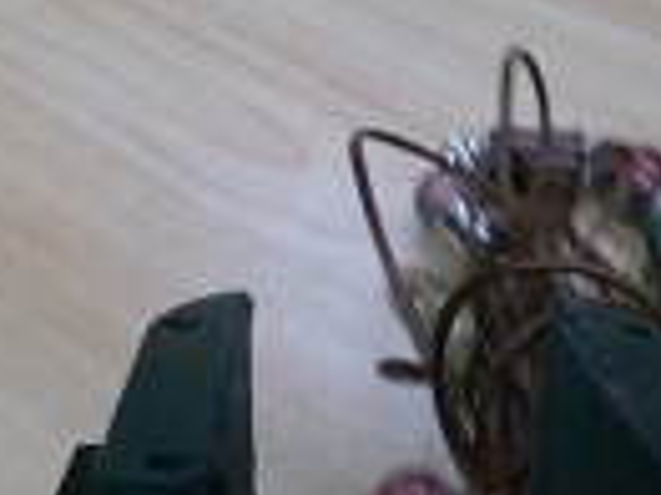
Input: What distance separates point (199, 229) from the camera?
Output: 16.3cm
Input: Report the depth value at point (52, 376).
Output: 15.0cm
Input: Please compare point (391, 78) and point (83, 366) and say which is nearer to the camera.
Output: point (83, 366)
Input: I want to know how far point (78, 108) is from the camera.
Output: 18.1cm
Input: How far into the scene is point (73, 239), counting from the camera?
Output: 16.4cm
